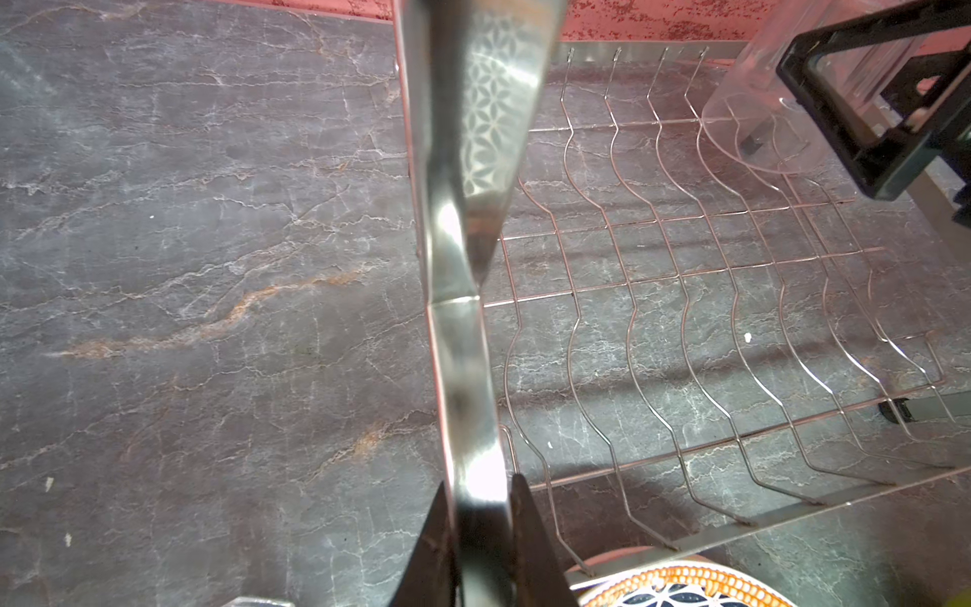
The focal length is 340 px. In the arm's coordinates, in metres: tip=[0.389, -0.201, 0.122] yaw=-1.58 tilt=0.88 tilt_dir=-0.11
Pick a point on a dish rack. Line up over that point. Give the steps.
Dish rack: at (706, 332)
Where the gripper would land: (454, 479)
Offset right in the image: about 0.182 m
Offset up in the image: about 0.089 m
Image right, in the arm's axes = (cos(yaw), sin(yaw)) = (cos(-1.58), sin(-1.58)) = (-0.009, -1.000)
Image up, in the arm's axes = (-sin(yaw), cos(yaw)) = (1.000, -0.009)
Move = offset right * image right + offset up * image up = 0.182 * (-0.009, -1.000) + 0.089 * (1.000, -0.009) = (0.087, -0.183) m
Goal = tip + move = (0.389, -0.201) + (0.087, -0.183) = (0.476, -0.384) m
Distance to move = sqrt(0.087^2 + (-0.183)^2) = 0.203 m
Lined up to begin with (within 0.02 m)? 0.203 >= 0.02, so no
